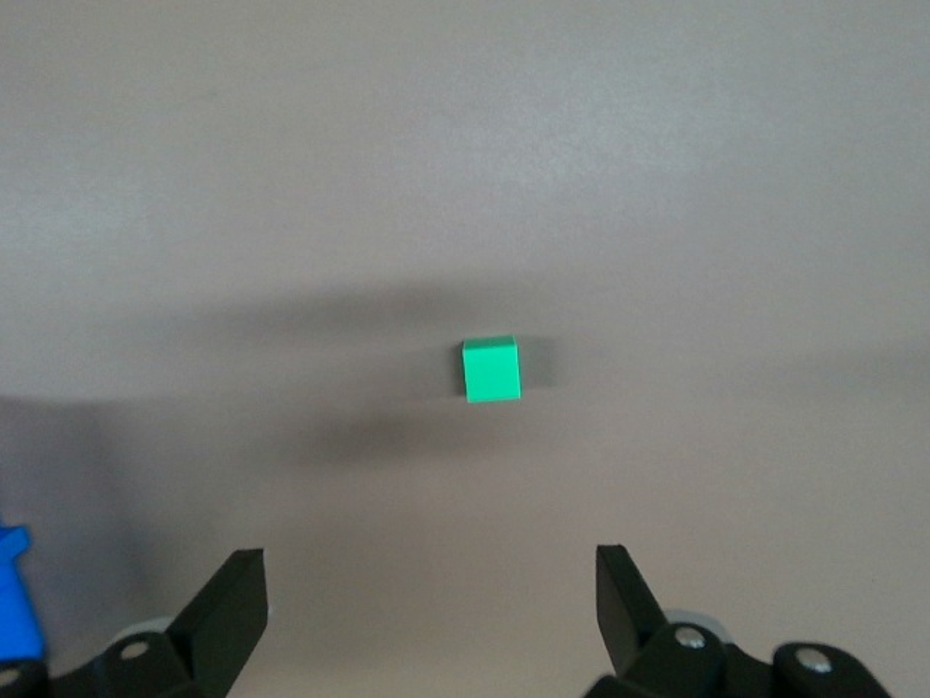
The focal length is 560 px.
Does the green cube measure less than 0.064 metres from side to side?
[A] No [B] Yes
B

